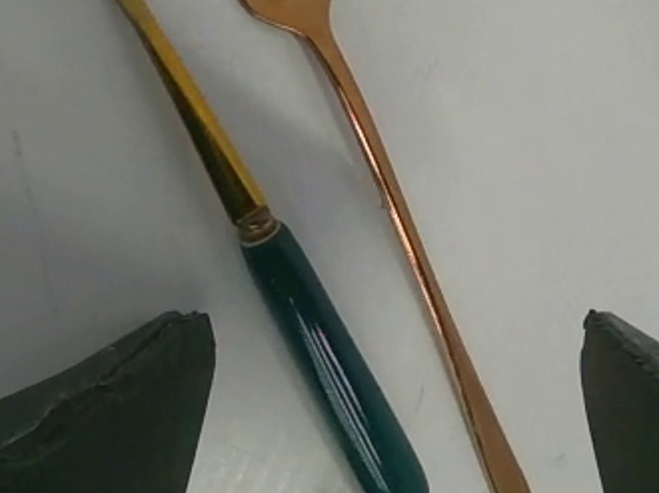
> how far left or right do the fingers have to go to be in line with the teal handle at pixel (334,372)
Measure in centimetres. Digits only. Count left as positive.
1.2
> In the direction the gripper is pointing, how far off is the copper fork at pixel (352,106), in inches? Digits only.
1.8
